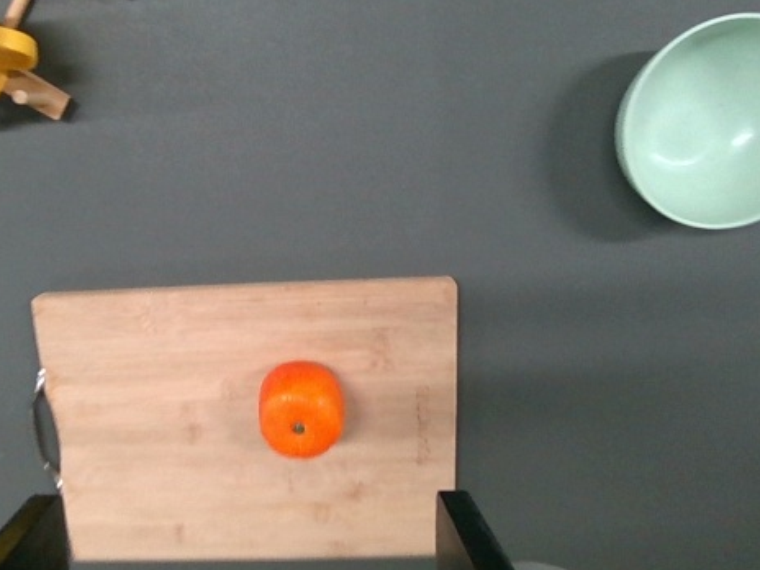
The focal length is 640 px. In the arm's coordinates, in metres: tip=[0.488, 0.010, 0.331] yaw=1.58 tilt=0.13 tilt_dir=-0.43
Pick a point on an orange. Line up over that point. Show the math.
Orange: pixel (302, 408)
Where the gripper would land: (304, 285)
Error right in the picture ≈ -0.001 m
Error up in the picture ≈ -0.077 m
Picture right, in the arm's axes = (cos(yaw), sin(yaw)) = (cos(1.58), sin(1.58)) = (-0.009, 1.000)
Picture up, in the arm's axes = (-sin(yaw), cos(yaw)) = (-1.000, -0.009)
Move = error right * picture right + error up * picture up = -0.001 * (-0.009, 1.000) + (-0.077) * (-1.000, -0.009) = (0.077, 0.000) m
New position = tip + move = (0.488, 0.010) + (0.077, 0.000) = (0.565, 0.010) m
Length of the move = sqrt(0.077^2 + 0.000^2) = 0.077 m
Lined up before moving (within 0.02 m)? 0.077 >= 0.02, so no
